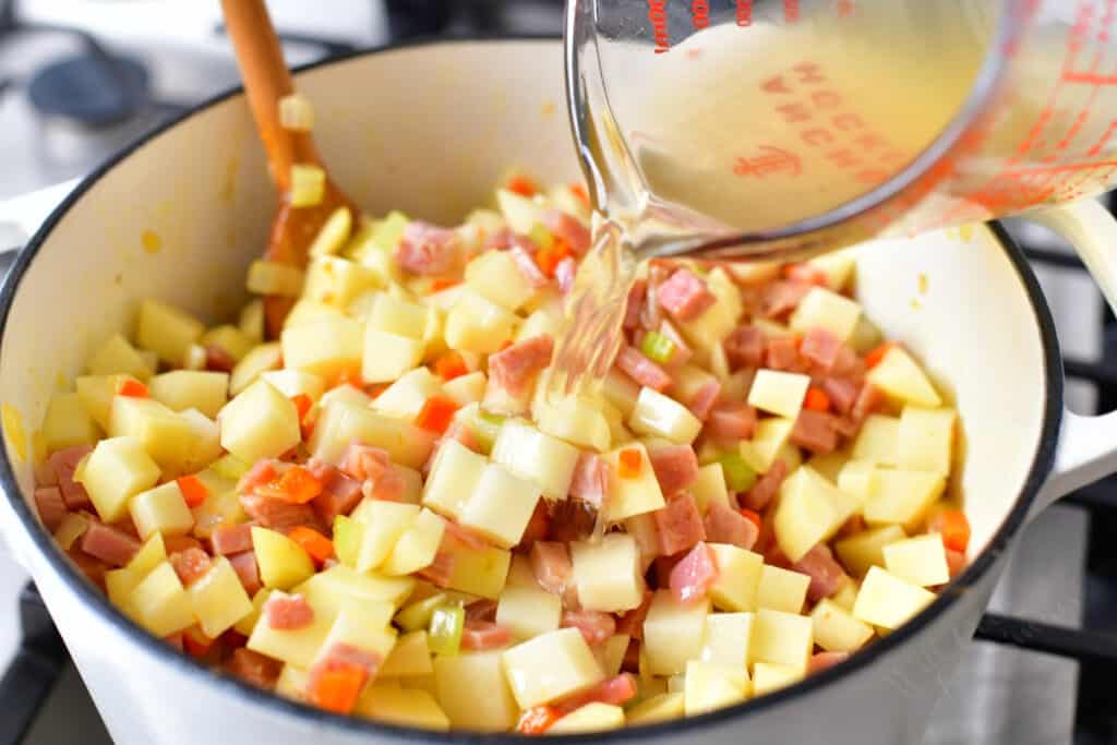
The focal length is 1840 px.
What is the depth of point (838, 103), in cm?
35.5
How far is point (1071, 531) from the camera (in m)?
0.48
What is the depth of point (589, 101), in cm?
40.3
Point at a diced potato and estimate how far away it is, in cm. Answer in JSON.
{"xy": [550, 667], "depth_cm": 37.7}
